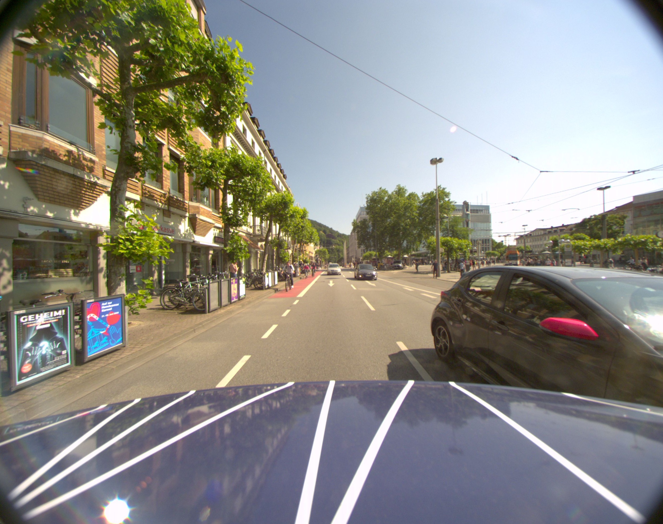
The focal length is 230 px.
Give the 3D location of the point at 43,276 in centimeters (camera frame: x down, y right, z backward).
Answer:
(36, -896, -721)

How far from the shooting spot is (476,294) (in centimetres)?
312

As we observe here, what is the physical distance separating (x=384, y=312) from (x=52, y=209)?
10723 mm

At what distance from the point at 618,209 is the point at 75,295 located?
402 feet

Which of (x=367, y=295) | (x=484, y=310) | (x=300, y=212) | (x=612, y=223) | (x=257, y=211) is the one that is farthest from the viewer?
(x=612, y=223)

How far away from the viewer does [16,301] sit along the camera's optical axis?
20.6 ft

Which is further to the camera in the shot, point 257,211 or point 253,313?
point 257,211

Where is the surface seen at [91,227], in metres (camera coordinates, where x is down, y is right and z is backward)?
(-1.28, -8.30, -8.03)

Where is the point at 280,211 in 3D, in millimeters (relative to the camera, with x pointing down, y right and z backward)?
(-3690, -3668, -16320)

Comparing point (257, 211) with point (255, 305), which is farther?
point (257, 211)

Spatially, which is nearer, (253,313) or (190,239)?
(253,313)

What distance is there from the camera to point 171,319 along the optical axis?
22.8 ft

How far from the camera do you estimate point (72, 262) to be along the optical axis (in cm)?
809

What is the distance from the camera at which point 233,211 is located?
1151 centimetres

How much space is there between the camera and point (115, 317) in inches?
158

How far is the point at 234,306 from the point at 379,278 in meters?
19.8

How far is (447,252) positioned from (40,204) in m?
36.7

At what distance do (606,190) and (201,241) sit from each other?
175 feet

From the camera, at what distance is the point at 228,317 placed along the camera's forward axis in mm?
7383

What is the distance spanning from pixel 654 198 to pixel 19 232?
8544 centimetres

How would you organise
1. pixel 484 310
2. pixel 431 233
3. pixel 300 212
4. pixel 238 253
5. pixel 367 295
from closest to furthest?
pixel 484 310, pixel 238 253, pixel 367 295, pixel 300 212, pixel 431 233

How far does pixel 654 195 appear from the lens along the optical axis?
4737 cm

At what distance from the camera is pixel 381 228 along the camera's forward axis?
56.1m
